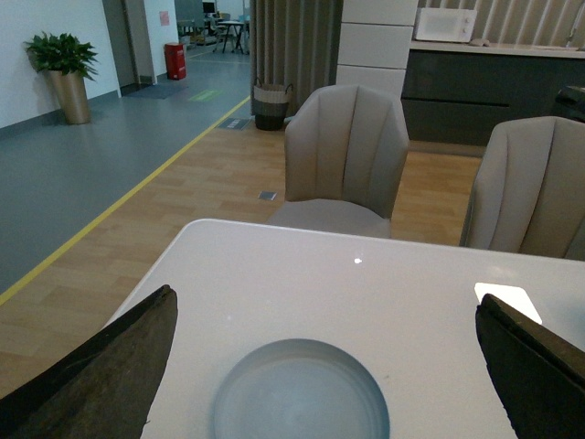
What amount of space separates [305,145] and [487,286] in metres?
0.720

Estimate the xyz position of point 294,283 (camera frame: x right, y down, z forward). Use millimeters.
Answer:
(5, 105, 661)

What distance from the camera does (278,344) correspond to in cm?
49.1

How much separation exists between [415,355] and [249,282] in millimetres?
302

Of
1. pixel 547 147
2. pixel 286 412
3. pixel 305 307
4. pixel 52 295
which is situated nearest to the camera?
pixel 286 412

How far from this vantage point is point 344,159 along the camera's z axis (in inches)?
47.88

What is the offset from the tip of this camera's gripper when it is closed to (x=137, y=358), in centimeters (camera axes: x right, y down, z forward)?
(-4.2, 0.8, -2.3)

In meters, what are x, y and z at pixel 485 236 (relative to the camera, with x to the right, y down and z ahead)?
(0.576, 0.035, 1.077)

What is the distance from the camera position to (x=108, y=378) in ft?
0.226

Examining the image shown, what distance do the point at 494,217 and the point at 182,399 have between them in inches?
38.33

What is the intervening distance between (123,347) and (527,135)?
1.175 m

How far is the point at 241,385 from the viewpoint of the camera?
458 mm

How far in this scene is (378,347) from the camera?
0.528 m

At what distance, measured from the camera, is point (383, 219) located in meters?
1.269

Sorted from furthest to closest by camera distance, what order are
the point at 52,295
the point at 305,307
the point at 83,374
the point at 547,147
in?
the point at 52,295, the point at 547,147, the point at 305,307, the point at 83,374

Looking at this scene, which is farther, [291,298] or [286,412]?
[291,298]

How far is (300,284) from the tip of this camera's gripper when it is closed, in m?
0.564

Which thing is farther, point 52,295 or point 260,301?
point 52,295

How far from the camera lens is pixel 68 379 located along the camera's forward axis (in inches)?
2.54

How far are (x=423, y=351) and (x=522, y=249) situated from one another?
79.1 centimetres

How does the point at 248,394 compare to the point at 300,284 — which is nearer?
the point at 248,394

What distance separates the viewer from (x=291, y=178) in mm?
1256

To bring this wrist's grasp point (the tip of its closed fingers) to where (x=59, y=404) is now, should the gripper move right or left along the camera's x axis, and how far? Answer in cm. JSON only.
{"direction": "left", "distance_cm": 4.7}

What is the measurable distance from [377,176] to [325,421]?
0.884 metres

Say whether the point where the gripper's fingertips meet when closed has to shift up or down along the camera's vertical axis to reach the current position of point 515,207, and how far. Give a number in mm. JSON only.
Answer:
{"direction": "up", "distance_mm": 72}

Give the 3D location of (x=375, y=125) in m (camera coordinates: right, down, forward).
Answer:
(0.259, -0.307, 1.131)

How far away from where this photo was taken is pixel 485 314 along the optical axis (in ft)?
0.312
